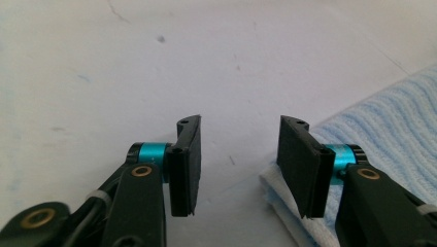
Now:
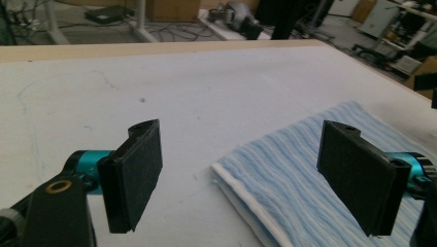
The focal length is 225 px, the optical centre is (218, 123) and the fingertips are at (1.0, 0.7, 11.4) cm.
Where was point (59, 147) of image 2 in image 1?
[42, 106]
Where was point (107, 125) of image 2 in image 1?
[111, 75]
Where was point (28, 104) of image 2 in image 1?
[4, 41]
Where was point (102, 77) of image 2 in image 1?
[108, 4]
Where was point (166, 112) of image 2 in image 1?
[193, 58]
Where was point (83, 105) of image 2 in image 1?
[80, 46]
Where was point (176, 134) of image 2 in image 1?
[207, 91]
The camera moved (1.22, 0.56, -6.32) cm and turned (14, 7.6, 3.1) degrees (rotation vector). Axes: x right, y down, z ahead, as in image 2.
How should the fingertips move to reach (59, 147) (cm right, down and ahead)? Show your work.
In image 1: (42, 106)
Lens distortion: small
Without the rotation = (42, 106) rotated by (-14, -7.6, -3.1) degrees = (-15, 175)
Disparity in x = -15 - 59 = -74 px
Pixels from centre = -15 - 218 = -233 px
Depth = (focal length · move right - pixels from centre · move ahead) / disparity = (225 · 1.22 - (-233) · (-6.32)) / (-74) = (274.5 - 1472.56) / (-74) = -1198.06 / (-74) = 16.2 cm
Right of the camera ≈ -11.6 cm
Down from the camera ≈ 1.8 cm
From the fingertips = (right, down, depth) - fingertips = (-11.6, 1.8, 16.2) - (1.0, 0.7, 11.4) = (-12.6, 1.1, 4.8) cm
Between the fingers? no
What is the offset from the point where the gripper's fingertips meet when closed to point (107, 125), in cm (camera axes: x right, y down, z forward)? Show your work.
In image 1: (111, 75)
Lens distortion: small
Without the rotation = (111, 75) rotated by (-14, -7.6, -3.1) degrees = (73, 136)
Disparity in x = 73 - 107 = -34 px
Pixels from centre = 73 - 218 = -145 px
Depth = (focal length · move right - pixels from centre · move ahead) / disparity = (225 · 1.22 - (-145) · (-6.32)) / (-34) = (274.5 - 916.4) / (-34) = -641.9 / (-34) = 18.9 cm
Right of the camera = (x - centre x) · depth / focal length = (107 - 218) · 18.9 / 225 = -9.3 cm
Down from the camera = (y - centre y) · depth / focal length = (125 - 123) · 18.9 / 225 = 0.2 cm
From the fingertips = (right, down, depth) - fingertips = (-9.3, 0.2, 18.9) - (1.0, 0.7, 11.4) = (-10.3, -0.5, 7.5) cm
Between the fingers? no
